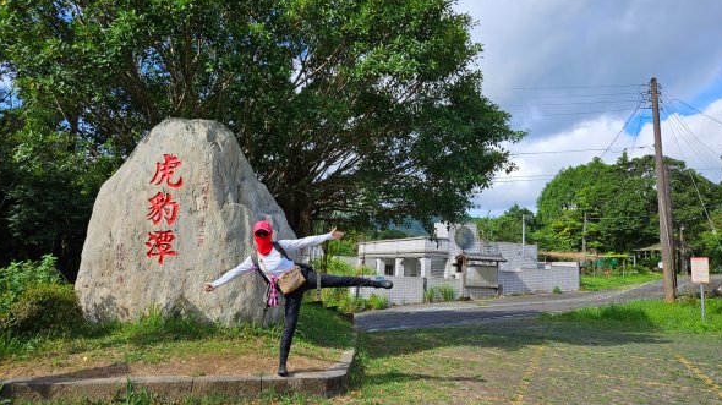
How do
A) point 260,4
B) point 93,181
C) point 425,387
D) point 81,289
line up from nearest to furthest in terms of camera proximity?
point 425,387, point 81,289, point 260,4, point 93,181

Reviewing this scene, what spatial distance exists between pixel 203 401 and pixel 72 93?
230 inches

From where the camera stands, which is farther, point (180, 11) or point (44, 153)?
point (44, 153)

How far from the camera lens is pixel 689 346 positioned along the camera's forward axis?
1115 centimetres

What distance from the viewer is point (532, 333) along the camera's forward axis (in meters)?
13.2

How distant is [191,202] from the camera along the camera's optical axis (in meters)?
7.62

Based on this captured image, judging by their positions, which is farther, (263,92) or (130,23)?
(263,92)

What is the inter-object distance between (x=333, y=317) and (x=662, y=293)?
1035 inches

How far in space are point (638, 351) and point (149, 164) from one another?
936 cm

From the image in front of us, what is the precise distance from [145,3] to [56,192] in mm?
7774

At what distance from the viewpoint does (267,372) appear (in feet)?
18.5

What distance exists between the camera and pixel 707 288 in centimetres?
2768

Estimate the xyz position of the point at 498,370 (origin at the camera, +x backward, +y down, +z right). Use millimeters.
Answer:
(-7658, 2437, 2002)

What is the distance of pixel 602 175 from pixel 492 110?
5146cm

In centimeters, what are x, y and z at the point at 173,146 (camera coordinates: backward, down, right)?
(-784, -84, -280)

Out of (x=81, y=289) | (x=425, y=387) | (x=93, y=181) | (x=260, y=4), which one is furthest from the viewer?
(x=93, y=181)

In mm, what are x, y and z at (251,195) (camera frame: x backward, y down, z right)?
(-8281, -116, -1723)

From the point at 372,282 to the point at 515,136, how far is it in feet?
22.6

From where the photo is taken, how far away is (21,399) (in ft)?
15.8

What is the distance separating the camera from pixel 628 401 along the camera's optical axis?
19.5ft

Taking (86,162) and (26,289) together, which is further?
(86,162)

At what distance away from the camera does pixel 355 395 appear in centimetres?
557

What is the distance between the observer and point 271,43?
28.0 ft
